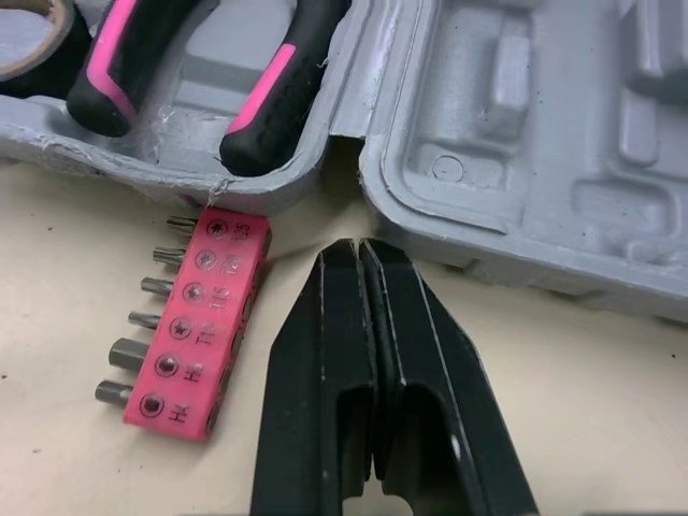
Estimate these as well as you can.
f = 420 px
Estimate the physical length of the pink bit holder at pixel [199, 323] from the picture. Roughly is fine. 5 cm
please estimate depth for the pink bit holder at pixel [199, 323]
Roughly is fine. 9 cm
